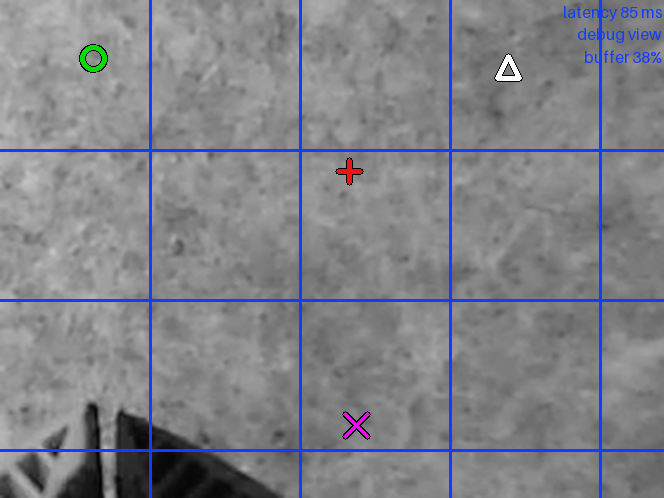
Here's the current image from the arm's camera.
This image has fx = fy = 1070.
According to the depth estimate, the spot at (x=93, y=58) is 6 inches from the camera.
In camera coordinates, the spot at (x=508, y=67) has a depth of 6 inches.
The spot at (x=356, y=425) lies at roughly 6 inches from the camera.
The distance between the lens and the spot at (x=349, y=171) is 6 inches.
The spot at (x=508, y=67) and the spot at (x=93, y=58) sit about 2 inches from each other.
